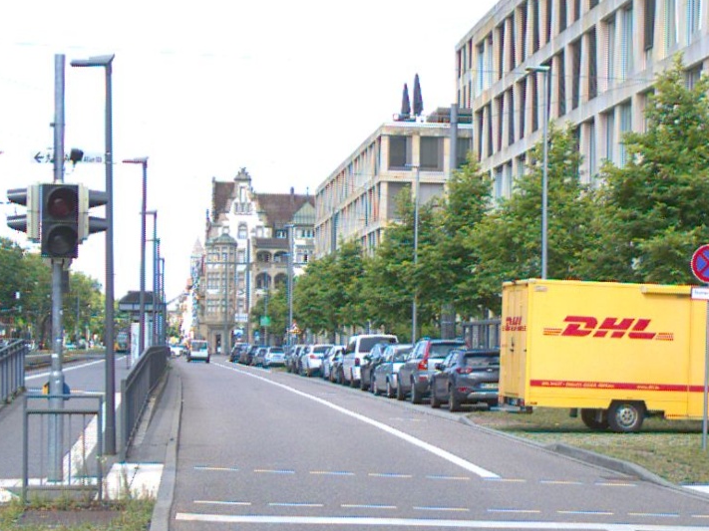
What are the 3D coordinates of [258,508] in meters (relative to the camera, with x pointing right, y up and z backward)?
(-0.78, -1.89, -13.05)

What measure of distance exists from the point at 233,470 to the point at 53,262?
2.81 m

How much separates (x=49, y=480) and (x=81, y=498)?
3.81ft

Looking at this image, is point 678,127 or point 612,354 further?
point 678,127

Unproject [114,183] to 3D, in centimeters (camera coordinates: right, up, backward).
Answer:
(-300, 97, -2025)

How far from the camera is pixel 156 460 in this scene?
17.2 meters

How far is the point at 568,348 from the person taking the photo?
30.7m

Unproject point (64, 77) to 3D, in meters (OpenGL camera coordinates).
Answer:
(-3.05, 1.87, -17.08)

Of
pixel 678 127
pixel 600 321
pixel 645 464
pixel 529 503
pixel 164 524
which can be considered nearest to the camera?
pixel 164 524

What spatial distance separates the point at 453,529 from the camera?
12.0 metres

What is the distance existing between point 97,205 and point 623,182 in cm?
2200

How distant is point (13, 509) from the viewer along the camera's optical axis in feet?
42.9

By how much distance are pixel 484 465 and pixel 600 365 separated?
1284 centimetres

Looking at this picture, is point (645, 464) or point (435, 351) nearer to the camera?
point (645, 464)

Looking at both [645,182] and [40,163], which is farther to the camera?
[645,182]

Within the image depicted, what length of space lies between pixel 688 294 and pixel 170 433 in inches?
548

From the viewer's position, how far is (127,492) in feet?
46.4

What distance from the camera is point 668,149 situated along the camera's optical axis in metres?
36.1

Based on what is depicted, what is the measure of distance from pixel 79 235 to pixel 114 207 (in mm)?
3561

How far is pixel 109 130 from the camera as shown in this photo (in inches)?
800

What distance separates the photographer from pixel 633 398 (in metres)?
31.0

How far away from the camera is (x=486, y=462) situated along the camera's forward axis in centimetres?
1912

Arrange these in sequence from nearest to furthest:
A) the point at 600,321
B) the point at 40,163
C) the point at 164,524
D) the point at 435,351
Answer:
1. the point at 164,524
2. the point at 40,163
3. the point at 600,321
4. the point at 435,351
